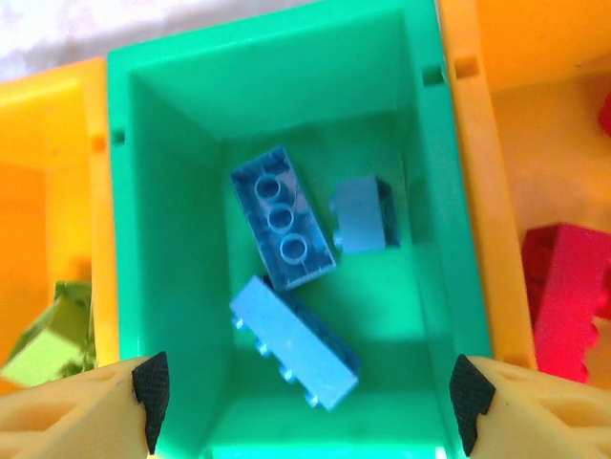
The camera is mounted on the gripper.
Between the orange bin at pixel (x=55, y=200) and the green bin at pixel (x=338, y=81), the more distant from the lens is the orange bin.
The blue brick at pixel (x=315, y=358) lies at a distance from the orange bin at pixel (x=55, y=200) of about 0.191 m.
